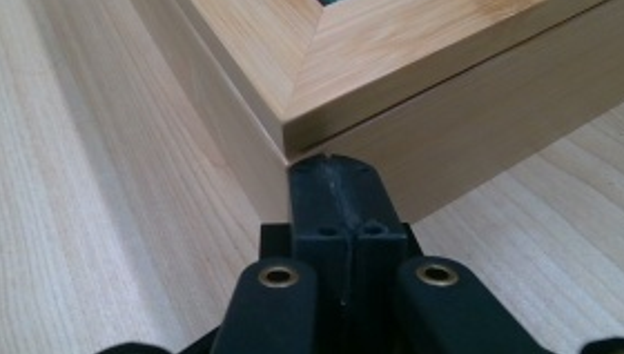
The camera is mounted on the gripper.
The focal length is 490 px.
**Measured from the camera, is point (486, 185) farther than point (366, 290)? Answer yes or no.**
yes

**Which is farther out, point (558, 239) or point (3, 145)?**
point (3, 145)

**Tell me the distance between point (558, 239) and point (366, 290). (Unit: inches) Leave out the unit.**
4.7

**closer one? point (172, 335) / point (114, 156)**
point (172, 335)

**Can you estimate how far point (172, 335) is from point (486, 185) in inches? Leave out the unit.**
4.8

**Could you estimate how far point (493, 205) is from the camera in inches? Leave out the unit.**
7.0

